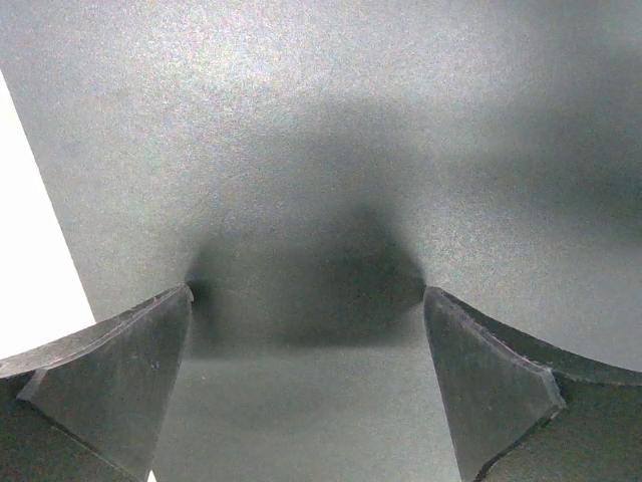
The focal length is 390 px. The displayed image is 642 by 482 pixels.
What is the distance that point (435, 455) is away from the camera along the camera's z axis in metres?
0.183

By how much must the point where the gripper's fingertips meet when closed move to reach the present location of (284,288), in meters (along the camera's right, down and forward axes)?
(-0.009, -0.002, 0.006)

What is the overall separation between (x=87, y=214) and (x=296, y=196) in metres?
0.077

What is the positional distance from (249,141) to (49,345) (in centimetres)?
8.5

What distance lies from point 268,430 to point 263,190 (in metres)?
0.108

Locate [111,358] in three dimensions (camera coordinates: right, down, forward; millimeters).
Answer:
(-51, 27, 93)

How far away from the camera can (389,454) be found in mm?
182

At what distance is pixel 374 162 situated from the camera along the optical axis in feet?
0.464

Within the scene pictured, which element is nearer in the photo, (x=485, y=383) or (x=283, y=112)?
(x=485, y=383)

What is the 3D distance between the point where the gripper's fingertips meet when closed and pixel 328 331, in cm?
2.2

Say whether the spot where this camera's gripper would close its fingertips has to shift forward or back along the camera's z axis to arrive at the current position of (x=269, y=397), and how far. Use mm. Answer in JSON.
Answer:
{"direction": "forward", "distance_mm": 21}

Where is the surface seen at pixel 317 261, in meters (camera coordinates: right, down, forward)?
(-0.003, 0.006, 0.152)

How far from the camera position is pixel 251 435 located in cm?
17.6

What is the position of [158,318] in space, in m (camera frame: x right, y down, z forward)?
(-0.051, 0.022, 0.121)

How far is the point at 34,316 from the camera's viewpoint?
0.155m

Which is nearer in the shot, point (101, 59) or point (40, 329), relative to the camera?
point (101, 59)

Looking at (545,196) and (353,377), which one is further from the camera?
(353,377)

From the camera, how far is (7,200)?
14.1 centimetres

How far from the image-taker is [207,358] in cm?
16.3

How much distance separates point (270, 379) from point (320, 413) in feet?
0.092

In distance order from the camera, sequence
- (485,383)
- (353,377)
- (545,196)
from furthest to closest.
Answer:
(353,377), (545,196), (485,383)

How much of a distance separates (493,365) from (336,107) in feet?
0.310

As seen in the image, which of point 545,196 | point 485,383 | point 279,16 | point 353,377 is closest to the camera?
point 485,383

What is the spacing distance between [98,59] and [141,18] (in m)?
0.020

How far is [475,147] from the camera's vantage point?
5.55 inches

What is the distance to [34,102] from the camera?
13.2 centimetres

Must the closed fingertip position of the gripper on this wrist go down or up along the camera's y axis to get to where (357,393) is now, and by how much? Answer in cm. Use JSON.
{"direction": "down", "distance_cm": 4.5}
